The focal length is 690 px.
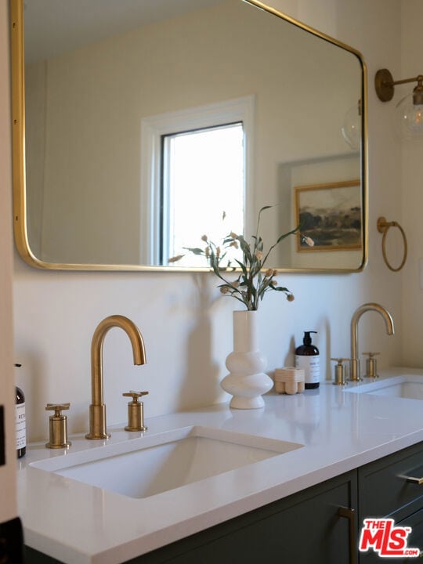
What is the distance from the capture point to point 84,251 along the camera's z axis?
60.1 inches

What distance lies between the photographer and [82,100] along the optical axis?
59.9 inches

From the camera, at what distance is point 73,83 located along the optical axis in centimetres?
150

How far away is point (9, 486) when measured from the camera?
685 mm

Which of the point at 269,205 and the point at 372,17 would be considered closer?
the point at 269,205

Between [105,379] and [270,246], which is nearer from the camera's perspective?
[105,379]

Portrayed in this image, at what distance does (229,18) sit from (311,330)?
101 cm

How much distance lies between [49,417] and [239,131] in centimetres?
98

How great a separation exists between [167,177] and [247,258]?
0.35m

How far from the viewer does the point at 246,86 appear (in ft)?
6.56

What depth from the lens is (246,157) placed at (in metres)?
1.99

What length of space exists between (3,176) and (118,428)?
3.25 feet

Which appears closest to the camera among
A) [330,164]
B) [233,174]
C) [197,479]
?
[197,479]

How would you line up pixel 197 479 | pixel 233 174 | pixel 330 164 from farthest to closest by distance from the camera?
pixel 330 164
pixel 233 174
pixel 197 479

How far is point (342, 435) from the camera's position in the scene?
1505 mm

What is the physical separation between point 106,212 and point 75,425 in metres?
0.48

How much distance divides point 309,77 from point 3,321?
1.80m

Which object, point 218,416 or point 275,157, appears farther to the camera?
point 275,157

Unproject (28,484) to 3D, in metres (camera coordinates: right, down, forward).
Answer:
(-0.31, 0.34, 1.17)

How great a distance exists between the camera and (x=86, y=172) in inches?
60.2

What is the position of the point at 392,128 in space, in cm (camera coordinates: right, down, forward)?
(72, -61, 273)

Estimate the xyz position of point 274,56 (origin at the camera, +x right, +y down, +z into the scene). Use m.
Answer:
(0.19, -0.69, 2.11)

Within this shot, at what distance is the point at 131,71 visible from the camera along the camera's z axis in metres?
1.65
